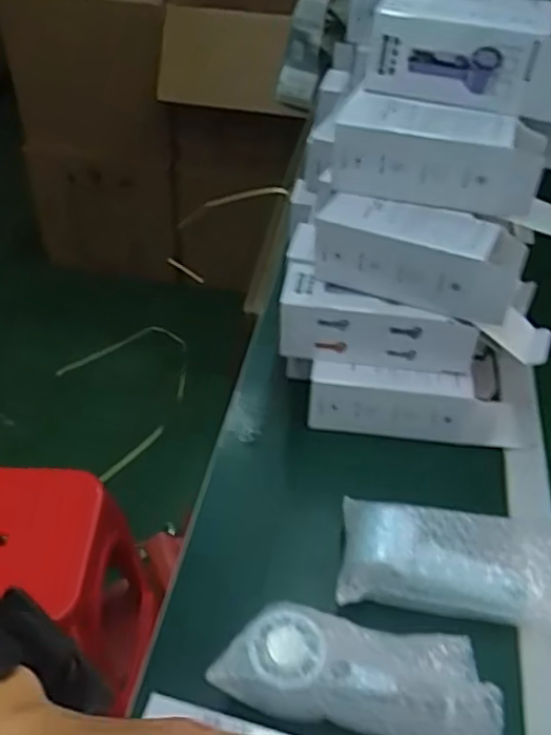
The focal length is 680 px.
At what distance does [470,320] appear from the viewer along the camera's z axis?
64.1 cm

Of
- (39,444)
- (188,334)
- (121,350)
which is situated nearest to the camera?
(39,444)

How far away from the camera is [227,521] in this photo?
0.763m

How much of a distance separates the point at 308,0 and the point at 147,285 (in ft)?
3.911

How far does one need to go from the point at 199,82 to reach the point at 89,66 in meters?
0.296

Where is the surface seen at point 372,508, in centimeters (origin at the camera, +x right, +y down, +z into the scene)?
(8.4, 12.2, 58.6)

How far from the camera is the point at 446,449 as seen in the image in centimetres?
72.2

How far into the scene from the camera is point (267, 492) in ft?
2.545

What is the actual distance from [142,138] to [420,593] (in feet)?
5.286

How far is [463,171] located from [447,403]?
218 millimetres

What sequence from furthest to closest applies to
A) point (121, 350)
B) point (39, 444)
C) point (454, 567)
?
1. point (121, 350)
2. point (39, 444)
3. point (454, 567)

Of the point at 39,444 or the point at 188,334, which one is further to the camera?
the point at 188,334

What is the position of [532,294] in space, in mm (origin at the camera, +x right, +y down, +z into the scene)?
(277, -78, 743)

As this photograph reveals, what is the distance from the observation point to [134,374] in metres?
1.886

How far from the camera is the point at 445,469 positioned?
735mm

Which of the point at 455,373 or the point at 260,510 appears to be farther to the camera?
the point at 260,510

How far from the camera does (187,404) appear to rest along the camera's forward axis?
182.7 cm

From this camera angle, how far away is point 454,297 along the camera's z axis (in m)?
0.632

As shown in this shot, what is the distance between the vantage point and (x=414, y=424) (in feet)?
2.336

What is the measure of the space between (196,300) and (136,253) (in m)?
0.252

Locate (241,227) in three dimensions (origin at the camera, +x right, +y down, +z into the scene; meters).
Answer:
(-0.098, -0.399, 1.973)

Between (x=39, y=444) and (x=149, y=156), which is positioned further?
(x=149, y=156)

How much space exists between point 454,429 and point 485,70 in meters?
0.345
